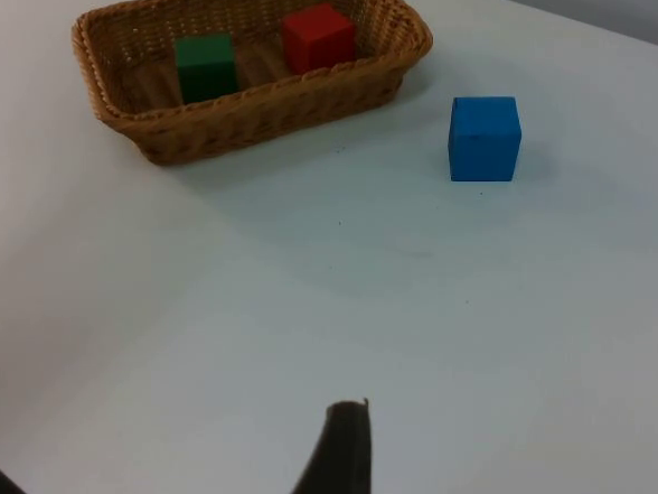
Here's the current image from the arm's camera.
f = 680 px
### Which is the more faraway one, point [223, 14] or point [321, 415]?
point [223, 14]

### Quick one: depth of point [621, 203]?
54.3 cm

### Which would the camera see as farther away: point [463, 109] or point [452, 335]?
point [463, 109]

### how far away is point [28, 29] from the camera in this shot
74.7 cm

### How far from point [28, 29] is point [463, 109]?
49.0 cm

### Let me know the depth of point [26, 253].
52.7 cm

